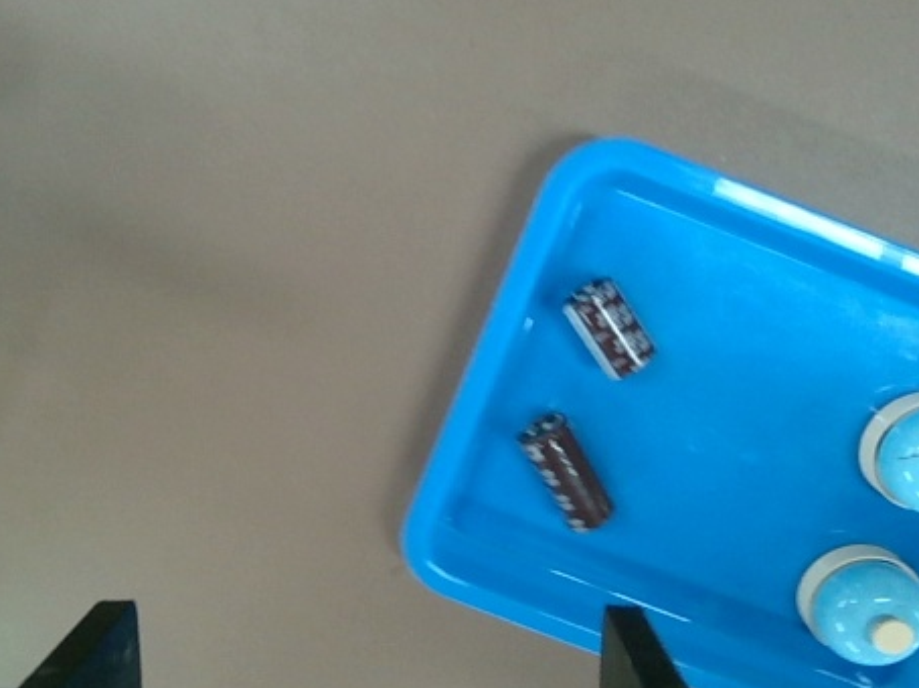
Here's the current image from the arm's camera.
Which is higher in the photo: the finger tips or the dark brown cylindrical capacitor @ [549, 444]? the dark brown cylindrical capacitor @ [549, 444]
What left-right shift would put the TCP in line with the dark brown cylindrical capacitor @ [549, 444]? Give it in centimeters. right: 7.8
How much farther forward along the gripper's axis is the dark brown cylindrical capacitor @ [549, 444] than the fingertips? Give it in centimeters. 24.7
